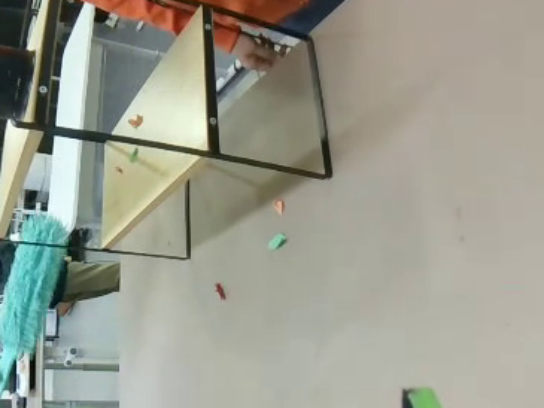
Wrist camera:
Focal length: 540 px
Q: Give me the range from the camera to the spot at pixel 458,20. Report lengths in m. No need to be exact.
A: That's 0.49 m.
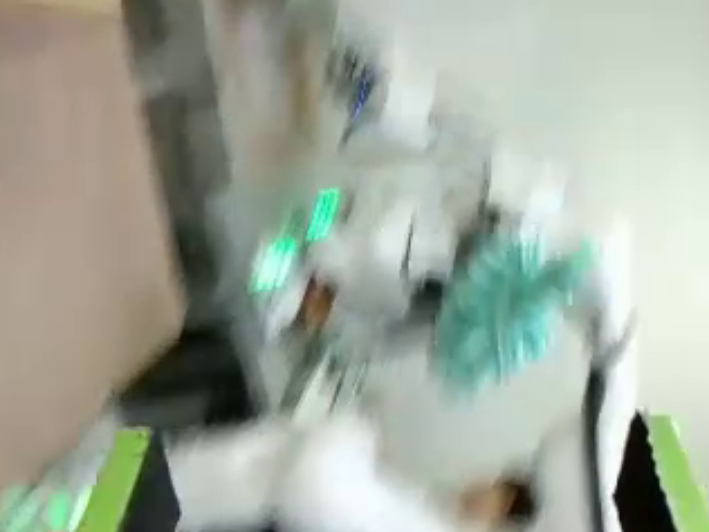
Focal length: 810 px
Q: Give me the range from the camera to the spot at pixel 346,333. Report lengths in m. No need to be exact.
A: That's 3.02 m.
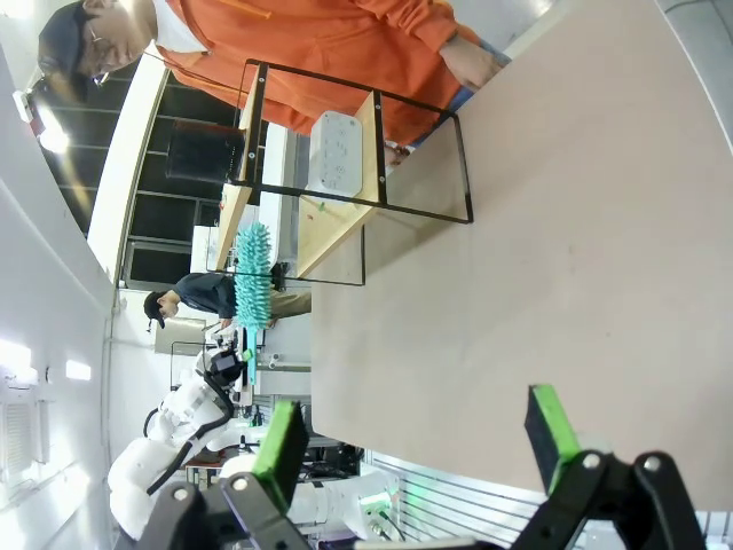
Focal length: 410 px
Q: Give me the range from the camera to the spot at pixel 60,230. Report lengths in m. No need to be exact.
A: That's 2.82 m.
